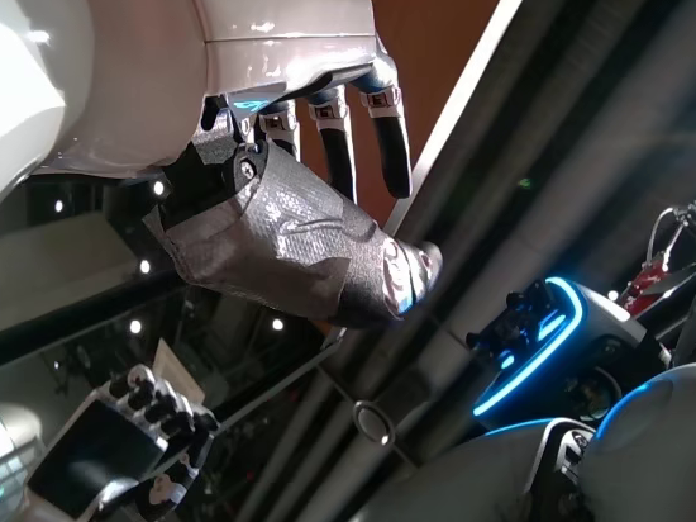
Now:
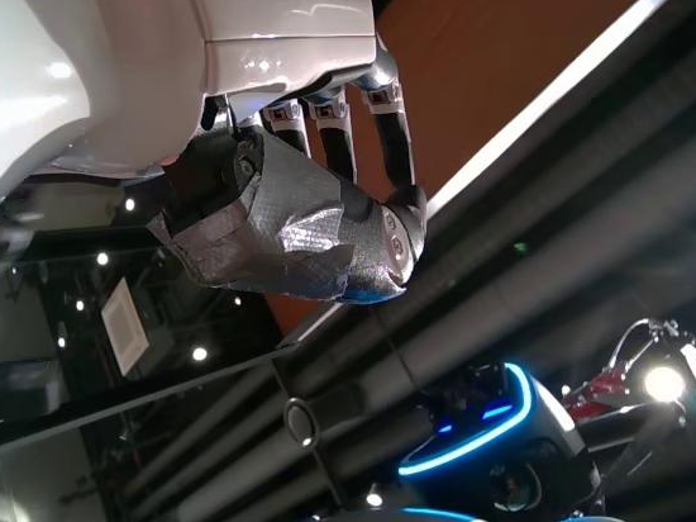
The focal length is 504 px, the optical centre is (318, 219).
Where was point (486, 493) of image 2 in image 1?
[567, 408]
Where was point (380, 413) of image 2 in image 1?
[446, 391]
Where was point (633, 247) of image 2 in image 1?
[638, 151]
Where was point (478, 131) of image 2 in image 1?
[448, 73]
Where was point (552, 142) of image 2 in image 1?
[527, 77]
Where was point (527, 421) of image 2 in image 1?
[583, 323]
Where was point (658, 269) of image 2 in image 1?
[670, 164]
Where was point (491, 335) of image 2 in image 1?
[529, 280]
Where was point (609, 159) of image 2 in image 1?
[587, 74]
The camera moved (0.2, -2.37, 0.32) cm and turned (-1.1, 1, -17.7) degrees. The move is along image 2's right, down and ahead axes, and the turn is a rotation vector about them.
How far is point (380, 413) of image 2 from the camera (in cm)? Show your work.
In image 1: (446, 391)
Lens distortion: small
With the camera's turn undone = (446, 391) rotated by (1.1, -1, 17.7) degrees = (380, 409)
Disparity in y = 409 - 413 = -4 px, too small to triangulate
Estimated depth ~ 260.3 cm
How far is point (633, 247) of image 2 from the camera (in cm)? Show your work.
In image 1: (638, 151)
Lens distortion: small
With the camera's turn undone = (638, 151) rotated by (1.1, -1, 17.7) degrees = (633, 240)
Disparity in y = 240 - 247 = -7 px, too small to triangulate
Estimated depth ~ 188.2 cm
